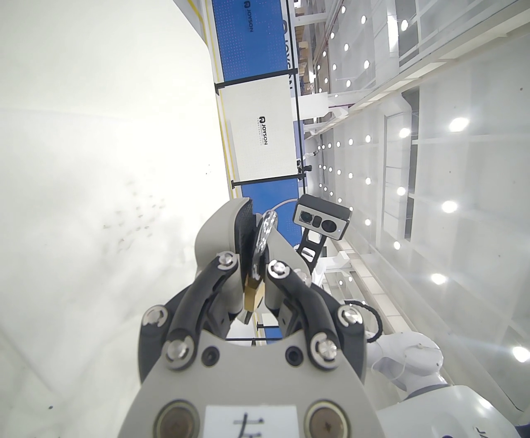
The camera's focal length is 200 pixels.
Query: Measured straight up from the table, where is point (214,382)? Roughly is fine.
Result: about 15 centimetres
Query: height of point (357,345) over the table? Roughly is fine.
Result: about 20 centimetres
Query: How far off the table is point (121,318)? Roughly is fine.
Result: about 0 centimetres
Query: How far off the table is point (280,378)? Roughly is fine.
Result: about 17 centimetres
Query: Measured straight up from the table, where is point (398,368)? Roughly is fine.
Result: about 44 centimetres
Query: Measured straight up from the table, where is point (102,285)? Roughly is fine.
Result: about 0 centimetres
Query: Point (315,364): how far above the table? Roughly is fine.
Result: about 18 centimetres
